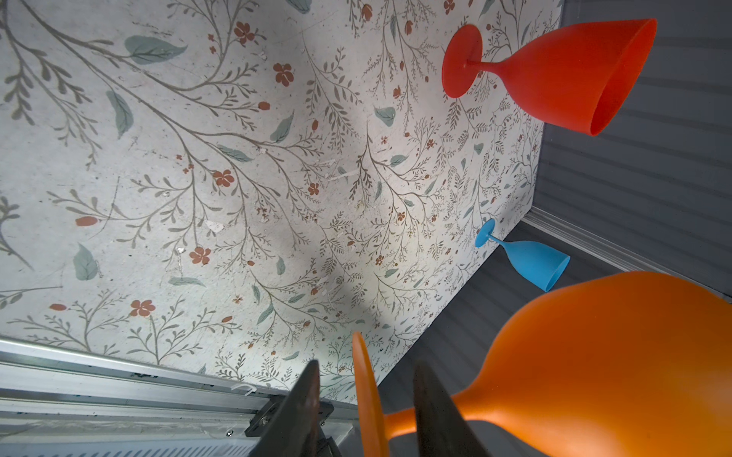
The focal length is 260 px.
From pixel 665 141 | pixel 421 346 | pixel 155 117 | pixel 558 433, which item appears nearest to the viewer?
pixel 558 433

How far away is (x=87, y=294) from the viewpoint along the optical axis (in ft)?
0.657

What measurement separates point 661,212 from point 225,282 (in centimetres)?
81.5

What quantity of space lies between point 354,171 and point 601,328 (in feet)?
0.815

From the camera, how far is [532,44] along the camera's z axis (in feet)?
0.819

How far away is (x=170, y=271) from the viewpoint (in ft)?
0.754

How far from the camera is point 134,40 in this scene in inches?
6.13

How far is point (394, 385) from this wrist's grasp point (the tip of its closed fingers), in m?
0.729

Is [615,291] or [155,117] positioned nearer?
[615,291]

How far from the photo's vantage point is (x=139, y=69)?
6.39 inches

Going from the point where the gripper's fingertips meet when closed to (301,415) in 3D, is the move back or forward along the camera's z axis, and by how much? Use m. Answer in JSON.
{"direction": "back", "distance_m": 0.025}

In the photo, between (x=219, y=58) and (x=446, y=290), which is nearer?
(x=219, y=58)

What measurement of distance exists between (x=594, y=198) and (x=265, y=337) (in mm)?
781

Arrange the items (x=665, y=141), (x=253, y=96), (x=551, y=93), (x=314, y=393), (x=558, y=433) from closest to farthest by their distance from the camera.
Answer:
(x=314, y=393), (x=558, y=433), (x=253, y=96), (x=551, y=93), (x=665, y=141)

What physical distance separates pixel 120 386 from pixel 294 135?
0.286 m

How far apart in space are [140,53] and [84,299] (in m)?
0.178

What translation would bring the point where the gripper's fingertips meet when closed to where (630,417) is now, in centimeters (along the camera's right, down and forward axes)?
(10.0, 1.5, 0.2)

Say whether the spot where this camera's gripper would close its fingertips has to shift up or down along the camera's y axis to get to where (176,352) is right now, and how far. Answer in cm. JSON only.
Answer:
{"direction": "down", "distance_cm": 7.0}

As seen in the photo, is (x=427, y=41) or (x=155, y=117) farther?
(x=427, y=41)

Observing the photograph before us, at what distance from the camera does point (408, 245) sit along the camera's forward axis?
0.450 meters

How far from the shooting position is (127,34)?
0.153m

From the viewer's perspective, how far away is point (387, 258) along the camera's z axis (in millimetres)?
428

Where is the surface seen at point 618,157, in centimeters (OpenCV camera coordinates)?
(51.9, -13.8, 52.8)

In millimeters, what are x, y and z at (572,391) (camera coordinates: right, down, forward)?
(83, 61, 103)

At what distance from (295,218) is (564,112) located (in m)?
0.277

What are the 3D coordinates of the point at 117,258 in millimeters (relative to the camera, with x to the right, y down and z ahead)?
(-195, 22, 201)

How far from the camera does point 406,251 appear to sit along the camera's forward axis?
1.490ft
